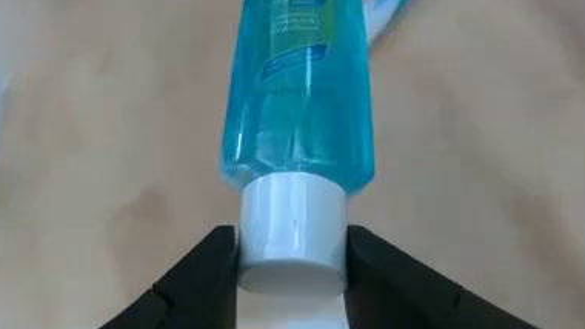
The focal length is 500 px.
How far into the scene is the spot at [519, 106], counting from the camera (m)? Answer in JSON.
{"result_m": 0.194}

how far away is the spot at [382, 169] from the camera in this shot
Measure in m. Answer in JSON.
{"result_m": 0.212}

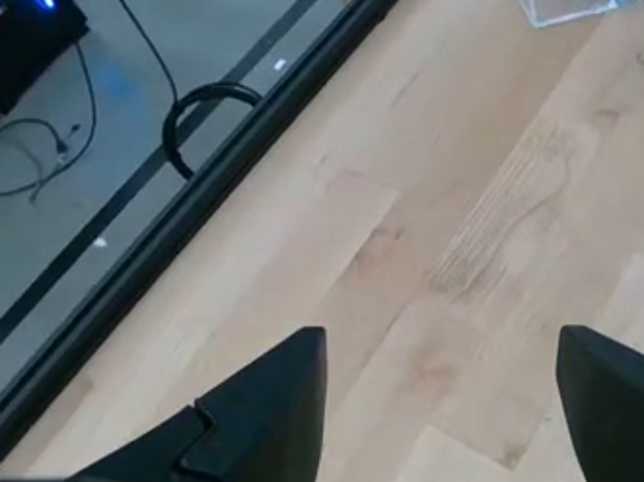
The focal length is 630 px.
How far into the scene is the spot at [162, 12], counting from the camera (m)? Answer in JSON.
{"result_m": 2.312}

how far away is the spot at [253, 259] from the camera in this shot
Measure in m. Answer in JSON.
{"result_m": 0.406}

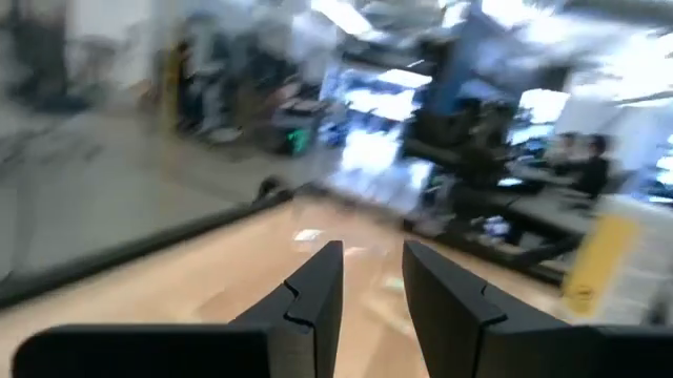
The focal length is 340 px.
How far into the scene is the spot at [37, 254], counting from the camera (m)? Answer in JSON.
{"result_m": 1.707}

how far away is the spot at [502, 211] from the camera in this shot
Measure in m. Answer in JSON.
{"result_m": 1.052}

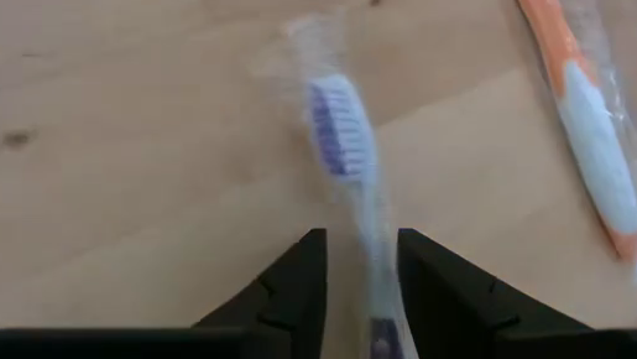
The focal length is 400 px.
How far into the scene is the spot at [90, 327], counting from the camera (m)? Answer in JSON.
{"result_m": 0.094}

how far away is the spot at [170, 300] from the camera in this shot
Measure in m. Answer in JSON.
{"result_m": 0.099}

